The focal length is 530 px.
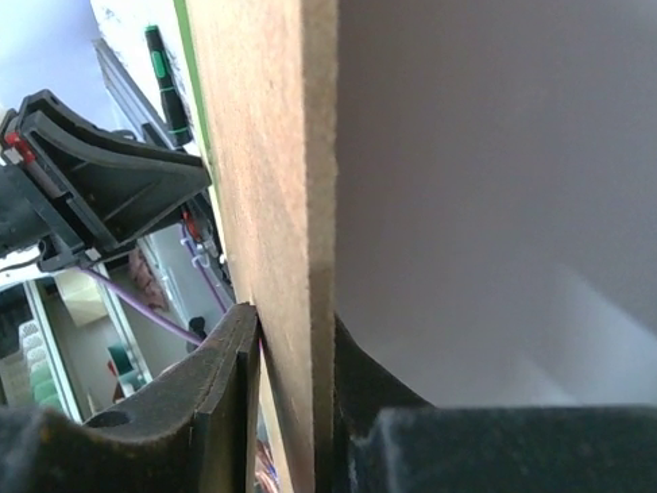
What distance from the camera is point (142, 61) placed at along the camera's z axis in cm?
50.9

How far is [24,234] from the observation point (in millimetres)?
349

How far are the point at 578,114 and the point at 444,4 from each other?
5.3cm

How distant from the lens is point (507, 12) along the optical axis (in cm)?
13.9

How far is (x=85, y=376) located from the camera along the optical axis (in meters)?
2.40

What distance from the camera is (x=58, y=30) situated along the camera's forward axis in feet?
2.18

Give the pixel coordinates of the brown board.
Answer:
(279, 119)

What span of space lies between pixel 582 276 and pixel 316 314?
0.358 feet

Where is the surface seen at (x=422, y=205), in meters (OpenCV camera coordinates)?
(0.036, -0.015, 0.204)

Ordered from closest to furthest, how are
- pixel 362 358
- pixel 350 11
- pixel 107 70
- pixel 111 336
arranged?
1. pixel 362 358
2. pixel 350 11
3. pixel 107 70
4. pixel 111 336

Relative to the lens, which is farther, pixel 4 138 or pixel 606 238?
pixel 4 138

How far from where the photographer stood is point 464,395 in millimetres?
232

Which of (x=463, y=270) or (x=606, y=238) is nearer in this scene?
(x=606, y=238)

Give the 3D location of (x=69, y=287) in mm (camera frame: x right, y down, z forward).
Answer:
(-1328, 208, 2656)

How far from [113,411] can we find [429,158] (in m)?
0.14

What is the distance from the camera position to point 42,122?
1.033 feet

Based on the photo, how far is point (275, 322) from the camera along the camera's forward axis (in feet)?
0.34

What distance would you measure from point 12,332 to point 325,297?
294.4 cm
